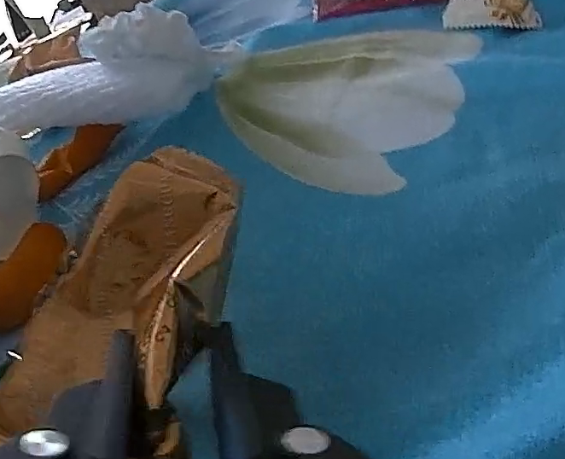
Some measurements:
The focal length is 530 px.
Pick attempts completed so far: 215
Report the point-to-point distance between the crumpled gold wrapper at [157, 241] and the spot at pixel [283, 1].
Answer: 233 mm
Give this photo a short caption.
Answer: Gripper over a crumpled brown wrapper
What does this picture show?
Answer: A dark gripper reaches toward a crumpled brown wrapper on a blue cloth with a pale flower print, with other wrappers and odds and ends around it.
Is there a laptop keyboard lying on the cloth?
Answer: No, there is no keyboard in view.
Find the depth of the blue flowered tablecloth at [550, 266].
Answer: 139 mm
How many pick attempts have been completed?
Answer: 215 pick attempts have been completed.
